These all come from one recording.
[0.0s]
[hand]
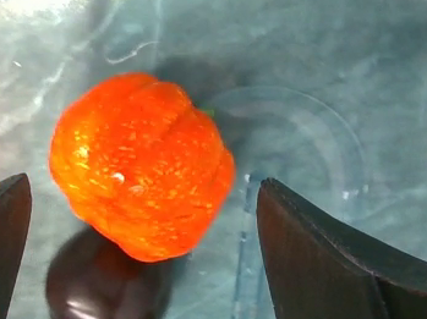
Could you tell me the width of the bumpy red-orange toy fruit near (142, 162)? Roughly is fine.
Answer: 7 cm
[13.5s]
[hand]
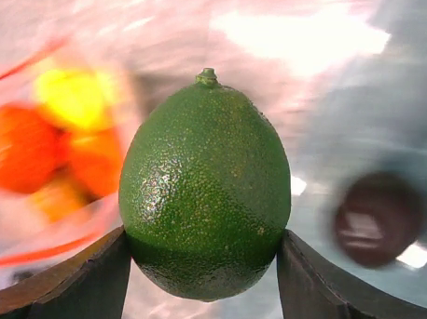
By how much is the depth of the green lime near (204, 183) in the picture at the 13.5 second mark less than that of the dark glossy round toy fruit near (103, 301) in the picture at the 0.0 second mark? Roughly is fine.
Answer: 10 cm
